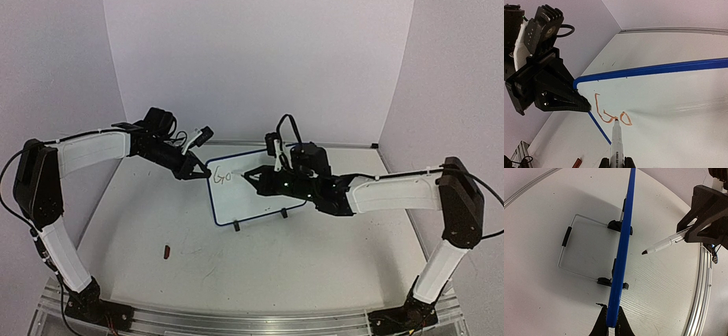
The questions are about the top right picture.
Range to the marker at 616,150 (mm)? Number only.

103

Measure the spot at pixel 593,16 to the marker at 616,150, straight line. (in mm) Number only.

671

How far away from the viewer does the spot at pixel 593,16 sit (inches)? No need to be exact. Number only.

26

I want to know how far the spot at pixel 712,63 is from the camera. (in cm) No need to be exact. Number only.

8

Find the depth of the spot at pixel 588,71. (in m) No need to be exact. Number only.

0.63

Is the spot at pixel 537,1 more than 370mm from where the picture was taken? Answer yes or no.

yes

